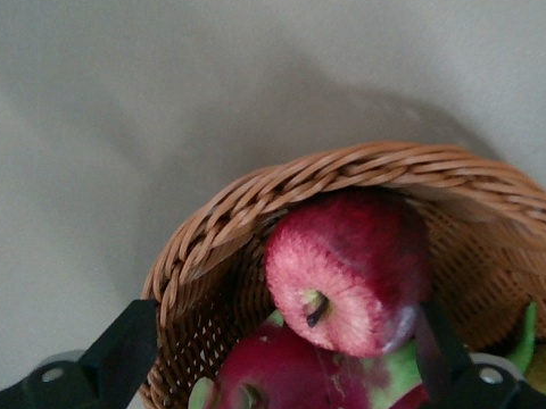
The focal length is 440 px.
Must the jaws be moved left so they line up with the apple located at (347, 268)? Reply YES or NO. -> NO
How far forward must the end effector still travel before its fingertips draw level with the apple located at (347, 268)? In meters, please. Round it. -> 0.01 m
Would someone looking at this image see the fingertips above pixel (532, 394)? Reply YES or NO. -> YES
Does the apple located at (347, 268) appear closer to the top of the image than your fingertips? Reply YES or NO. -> YES
